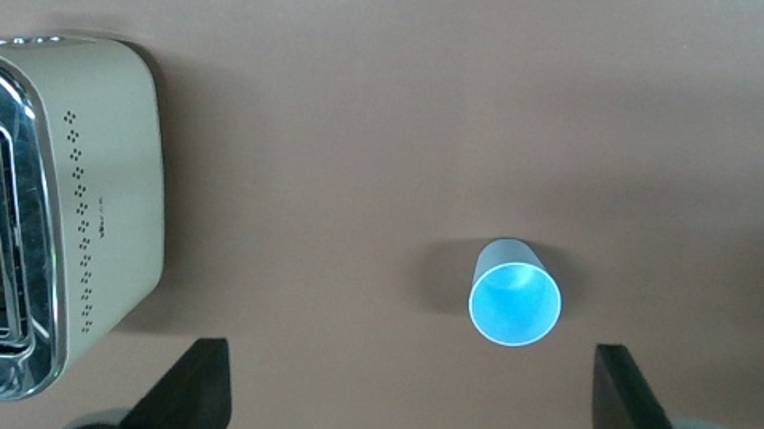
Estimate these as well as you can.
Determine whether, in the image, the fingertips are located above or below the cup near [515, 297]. Below.
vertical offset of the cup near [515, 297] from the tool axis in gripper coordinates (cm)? Down by 12.0cm.
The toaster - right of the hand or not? No.
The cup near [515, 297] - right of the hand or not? Yes.
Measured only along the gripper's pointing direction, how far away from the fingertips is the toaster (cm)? 24.5cm.
